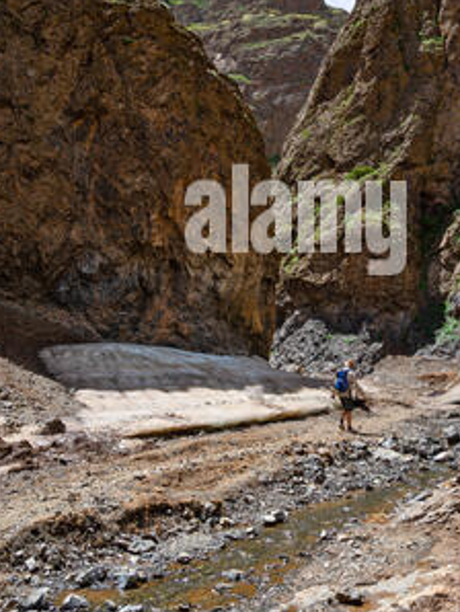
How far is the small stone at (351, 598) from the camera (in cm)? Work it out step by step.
Opposite edges: (334, 597), (364, 600)
Real span ≈ 29.3 cm
Span in pixels = √((364 − 334)² + (600 − 597)²) = 30 px
Focal length ≈ 620 px
Distance = focal length × real span ÷ span in pixels = 620 × 29.3 ÷ 30 = 605.5 cm
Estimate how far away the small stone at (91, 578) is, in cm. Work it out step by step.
Opposite edges: (75, 582), (106, 570)
Real span ≈ 38.7 cm
Span in pixels = √((106 − 75)² + (582 − 570)²) = 33 px
Distance = focal length × real span ÷ span in pixels = 620 × 38.7 ÷ 33 = 727.1 cm
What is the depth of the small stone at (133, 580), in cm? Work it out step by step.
Opposite edges: (116, 582), (146, 577)
Real span ≈ 35.2 cm
Span in pixels = √((146 − 116)² + (582 − 577)²) = 30 px
Distance = focal length × real span ÷ span in pixels = 620 × 35.2 ÷ 30 = 727.5 cm
